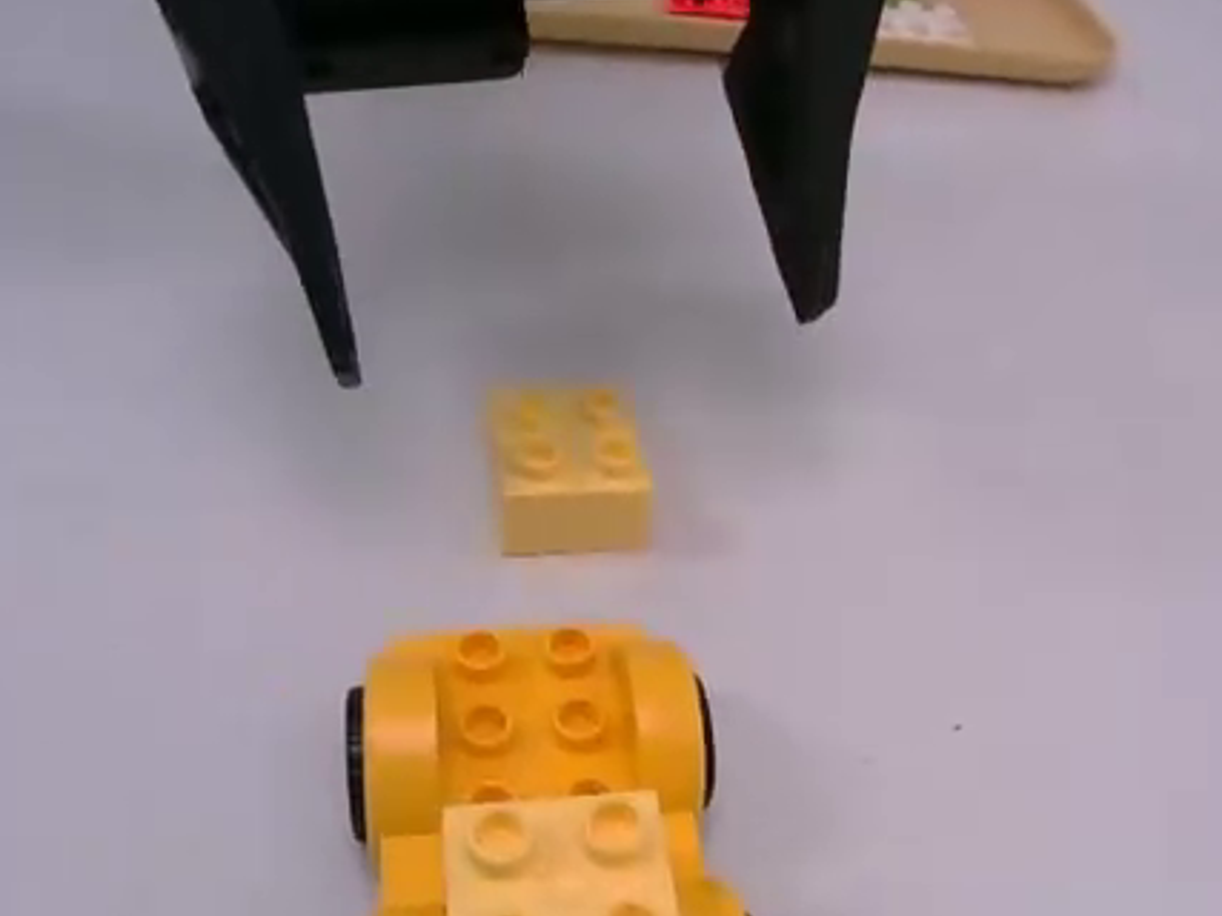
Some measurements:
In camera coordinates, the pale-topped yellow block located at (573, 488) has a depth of 0.24 m.
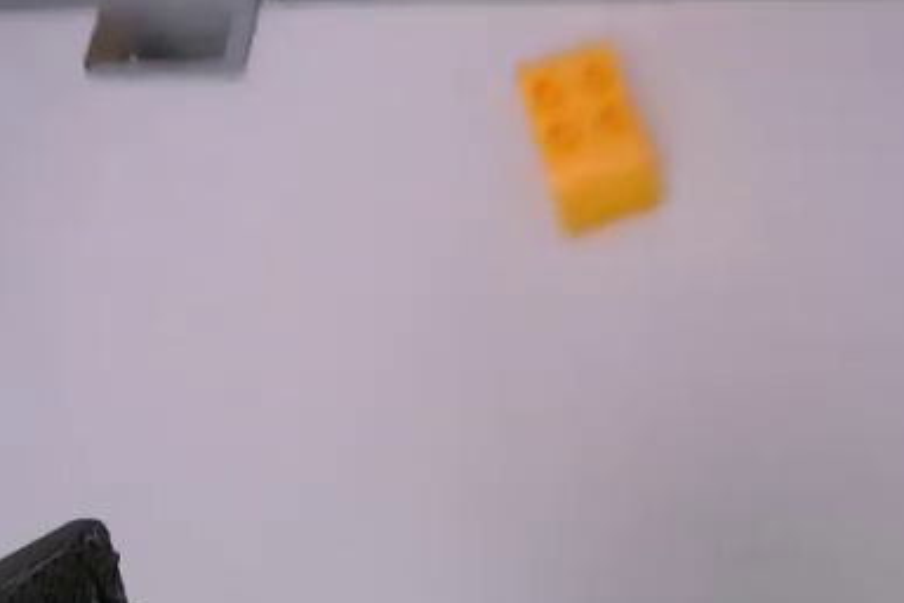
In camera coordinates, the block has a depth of 0.29 m.
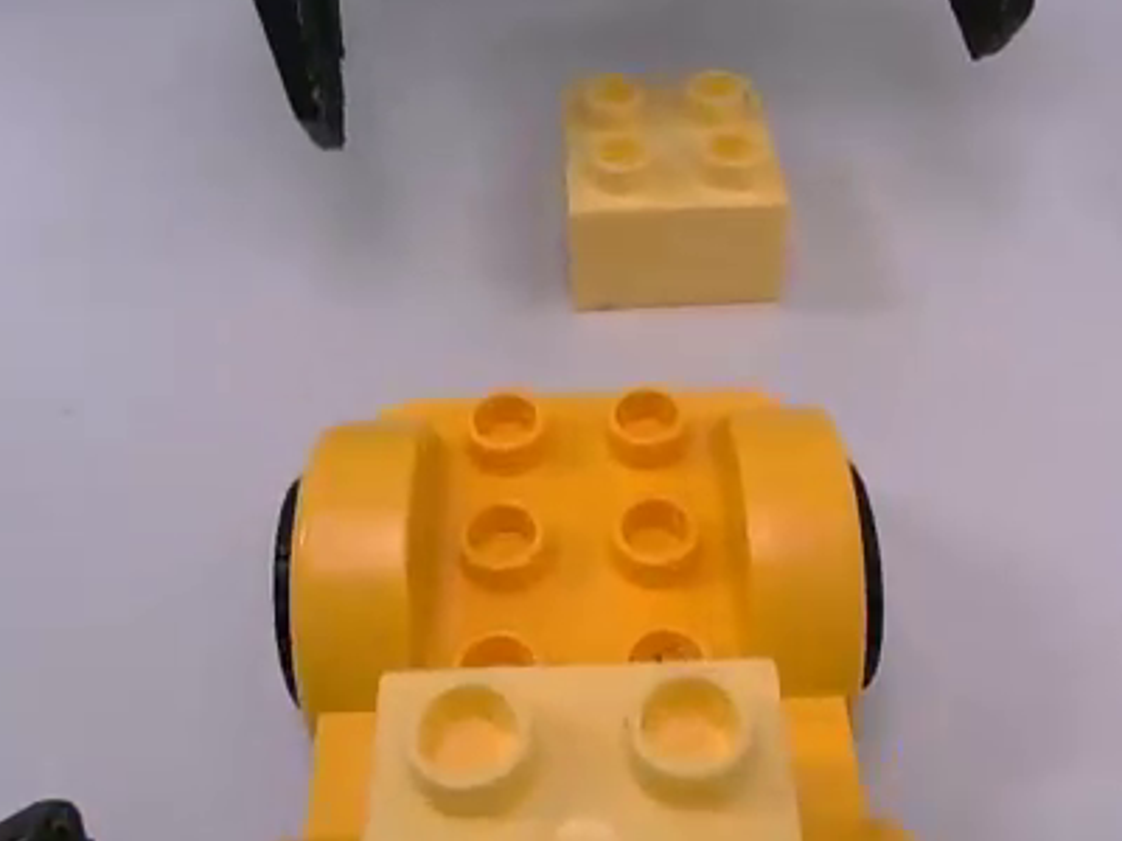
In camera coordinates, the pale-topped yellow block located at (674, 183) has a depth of 0.16 m.
